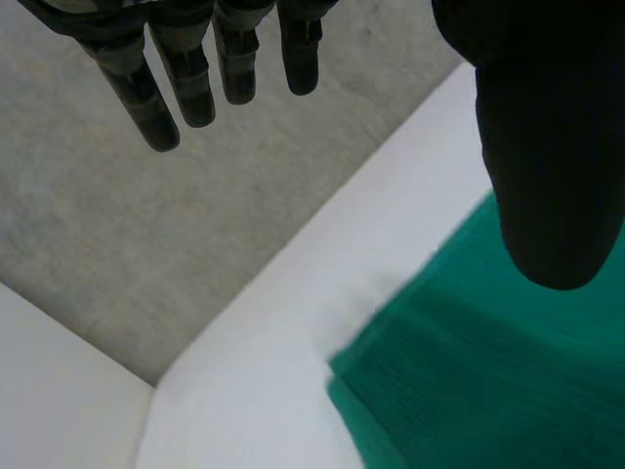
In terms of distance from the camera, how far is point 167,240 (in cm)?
60.8

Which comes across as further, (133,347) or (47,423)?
(133,347)

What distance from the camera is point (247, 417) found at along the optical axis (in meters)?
0.355

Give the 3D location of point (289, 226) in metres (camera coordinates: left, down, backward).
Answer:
(0.040, -0.020, -0.650)

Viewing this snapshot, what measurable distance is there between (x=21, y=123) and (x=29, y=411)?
1.251 ft

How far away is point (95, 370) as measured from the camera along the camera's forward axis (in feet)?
1.812

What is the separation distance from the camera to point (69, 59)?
1.739 ft

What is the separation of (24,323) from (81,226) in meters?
0.153

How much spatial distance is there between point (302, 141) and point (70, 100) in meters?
0.341

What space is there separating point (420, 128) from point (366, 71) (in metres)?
0.145

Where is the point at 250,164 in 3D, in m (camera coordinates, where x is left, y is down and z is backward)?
(0.101, -0.118, -0.617)

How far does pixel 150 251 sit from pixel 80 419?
9.71 inches

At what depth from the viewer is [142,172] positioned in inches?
22.84

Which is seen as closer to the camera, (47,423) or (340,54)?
(47,423)

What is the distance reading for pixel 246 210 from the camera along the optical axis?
0.629 m

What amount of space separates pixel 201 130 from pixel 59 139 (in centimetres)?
19.9

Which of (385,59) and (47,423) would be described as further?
(385,59)

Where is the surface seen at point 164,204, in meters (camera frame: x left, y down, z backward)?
(0.232, -0.052, -0.597)

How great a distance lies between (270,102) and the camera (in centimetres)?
60.7

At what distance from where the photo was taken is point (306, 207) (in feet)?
2.137

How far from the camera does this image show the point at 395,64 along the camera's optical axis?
64.6 centimetres
